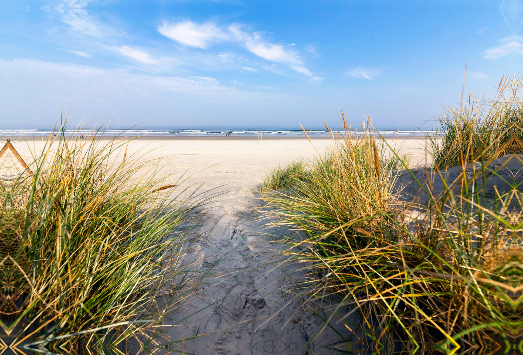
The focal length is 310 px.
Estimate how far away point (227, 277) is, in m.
1.96
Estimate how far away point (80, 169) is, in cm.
166.4
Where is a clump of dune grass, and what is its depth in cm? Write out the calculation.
Position in the image: (335, 184)
Edges: (268, 206), (407, 161)
Size in the image = √((407 - 268)² + (206 - 161)²) = 146 px
Real size ≈ 100.0 cm
Depth = focal length × real size / size in the image = 310 × 100.0 / 146 = 212.3 cm
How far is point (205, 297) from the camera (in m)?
1.81
